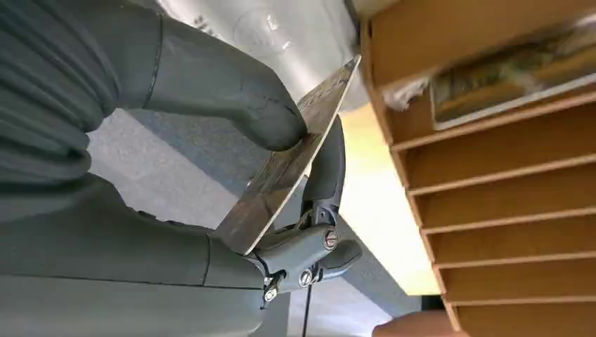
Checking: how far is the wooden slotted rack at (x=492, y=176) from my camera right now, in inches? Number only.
5.2
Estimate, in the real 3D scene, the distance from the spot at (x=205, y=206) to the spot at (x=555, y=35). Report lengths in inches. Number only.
81.0
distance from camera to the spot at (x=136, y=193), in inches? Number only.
77.9
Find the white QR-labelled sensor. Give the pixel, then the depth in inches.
Not in the image
